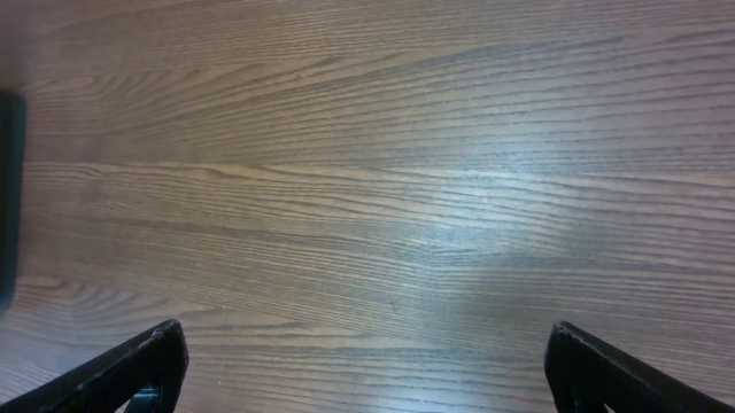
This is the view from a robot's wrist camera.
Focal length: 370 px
How far away from the viewer does the spot at [137, 353] sit in centimetres? Round it. 8
What's the camera depth reading for the spot at [272, 79] in centimetres? Round it. 42
How far away does the spot at [418, 296] sit from the point where this was shot in centimetres? Round it. 35
From the camera, how far is the spot at [679, 369] in centimetres? Round it. 29
Checking: how far is the spot at [218, 373] from my camera right now in centimetres? Round it. 41
Not the pixel distance, the real one: how far is the spot at [137, 353] from the spot at [418, 296] in centimetres? Round it. 30
